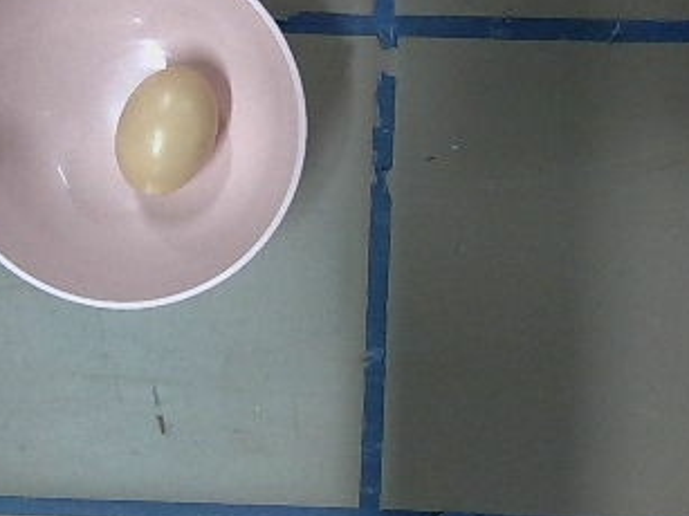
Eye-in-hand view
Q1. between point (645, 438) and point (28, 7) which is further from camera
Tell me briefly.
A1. That's point (645, 438).

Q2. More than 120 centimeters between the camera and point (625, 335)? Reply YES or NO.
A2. NO.

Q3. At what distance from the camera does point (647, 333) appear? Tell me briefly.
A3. Close to 50.3 centimeters.

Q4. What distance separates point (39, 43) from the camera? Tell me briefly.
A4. Maybe 44.7 centimeters.

